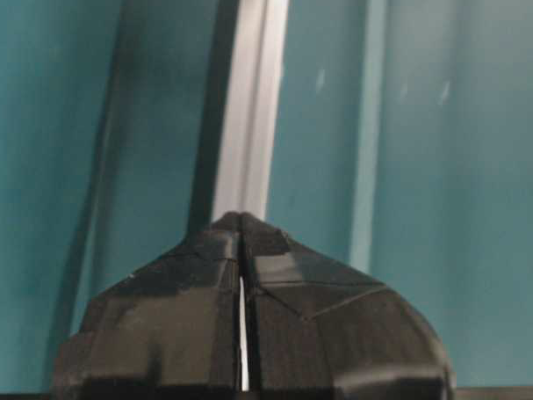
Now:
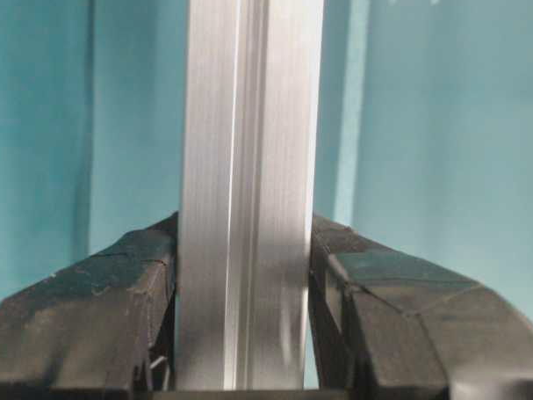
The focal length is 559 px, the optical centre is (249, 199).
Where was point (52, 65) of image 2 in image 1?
[56, 120]
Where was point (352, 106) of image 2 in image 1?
[366, 179]
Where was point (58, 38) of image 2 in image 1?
[67, 95]
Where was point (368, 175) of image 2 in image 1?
[384, 252]
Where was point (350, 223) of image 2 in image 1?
hidden
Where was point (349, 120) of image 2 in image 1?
[363, 192]
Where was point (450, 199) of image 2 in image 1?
[474, 283]
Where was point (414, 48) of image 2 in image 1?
[430, 125]
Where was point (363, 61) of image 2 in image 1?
[378, 135]
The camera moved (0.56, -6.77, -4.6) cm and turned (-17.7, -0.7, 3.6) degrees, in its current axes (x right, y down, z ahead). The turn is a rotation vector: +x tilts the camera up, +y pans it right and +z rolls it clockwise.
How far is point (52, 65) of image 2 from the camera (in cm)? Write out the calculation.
Same point in image 1: (56, 120)
Lens distortion: small
With the camera's turn undone = (56, 120) rotated by (17.7, 0.7, -3.6) degrees = (35, -56)
Parallax in y = -56 - 65 = -121 px
Pixels from centre = -56 - 199 = -255 px
Depth = (focal length · move down - pixels from centre · move ahead) / parallax = (559 · (-6.77) - (-255) · (-4.6)) / (-121) = (-3784.43 - 1173) / (-121) = -4957.43 / (-121) = 41.0 cm
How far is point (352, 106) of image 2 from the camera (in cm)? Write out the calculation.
Same point in image 1: (366, 179)
Lens distortion: small
With the camera's turn undone = (366, 179) rotated by (17.7, 0.7, -3.6) degrees = (374, -10)
Parallax in y = -10 - 106 = -116 px
Pixels from centre = -10 - 199 = -209 px
Depth = (focal length · move down - pixels from centre · move ahead) / parallax = (559 · (-6.77) - (-209) · (-4.6)) / (-116) = (-3784.43 - 961.4) / (-116) = -4745.83 / (-116) = 40.9 cm
